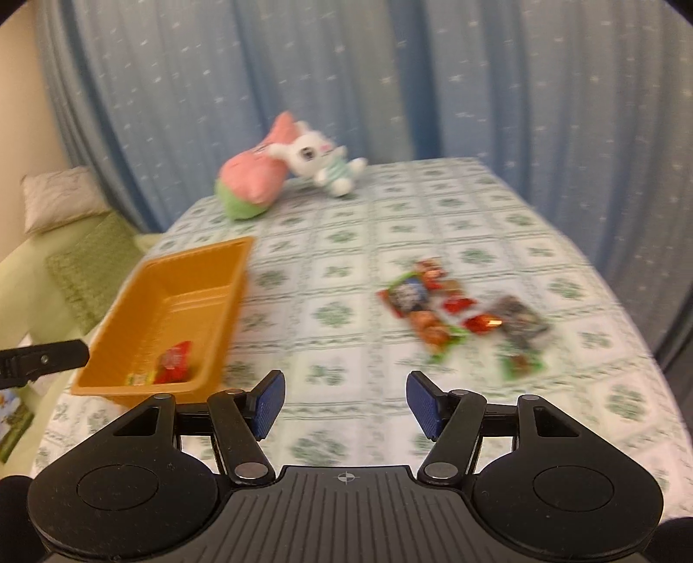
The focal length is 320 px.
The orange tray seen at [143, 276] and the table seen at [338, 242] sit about 0.325 m from each other.
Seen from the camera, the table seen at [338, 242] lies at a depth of 0.512 m.
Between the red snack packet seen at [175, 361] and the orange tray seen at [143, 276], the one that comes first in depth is the red snack packet.
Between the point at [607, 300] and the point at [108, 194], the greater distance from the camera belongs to the point at [108, 194].
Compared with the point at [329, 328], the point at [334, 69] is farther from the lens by 0.355 m.
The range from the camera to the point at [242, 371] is 0.351 m.
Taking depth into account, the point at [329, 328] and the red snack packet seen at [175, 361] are 0.185 m apart.
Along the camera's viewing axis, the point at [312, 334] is 0.376 m out.
